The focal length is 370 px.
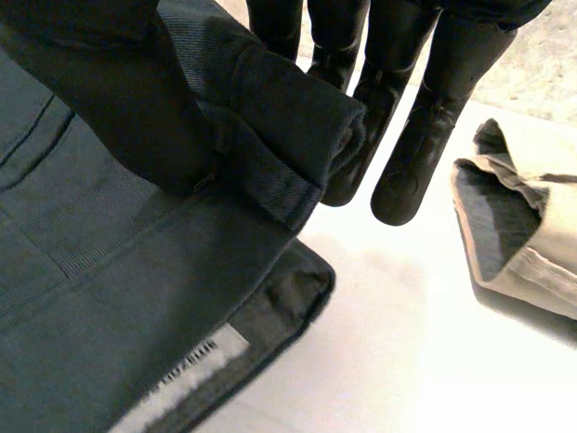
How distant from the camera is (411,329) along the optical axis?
0.549ft

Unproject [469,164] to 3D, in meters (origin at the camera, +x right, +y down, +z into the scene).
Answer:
(0.143, -0.041, 0.291)

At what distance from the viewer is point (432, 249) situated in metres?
0.22

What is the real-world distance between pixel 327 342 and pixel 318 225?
0.08m

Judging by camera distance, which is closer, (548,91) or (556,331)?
(556,331)

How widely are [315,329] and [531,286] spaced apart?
98 millimetres

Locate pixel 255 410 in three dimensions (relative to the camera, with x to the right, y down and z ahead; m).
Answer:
(-0.011, 0.067, 0.126)

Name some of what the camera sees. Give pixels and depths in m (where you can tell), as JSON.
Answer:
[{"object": "dark cloth", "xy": [268, 116]}, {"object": "white label", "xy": [176, 386], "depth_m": 0.127}]

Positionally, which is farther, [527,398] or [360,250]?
[360,250]

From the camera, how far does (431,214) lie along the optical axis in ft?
0.82

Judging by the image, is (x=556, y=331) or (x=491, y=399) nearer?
(x=491, y=399)

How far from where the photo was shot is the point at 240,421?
122 millimetres

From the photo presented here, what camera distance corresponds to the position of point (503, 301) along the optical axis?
0.619 feet

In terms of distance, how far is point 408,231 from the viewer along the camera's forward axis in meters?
0.23

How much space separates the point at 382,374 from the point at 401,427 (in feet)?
0.07

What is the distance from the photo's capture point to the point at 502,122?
0.832 feet

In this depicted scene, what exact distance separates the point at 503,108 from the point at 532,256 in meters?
0.47

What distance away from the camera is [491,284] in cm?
17.6
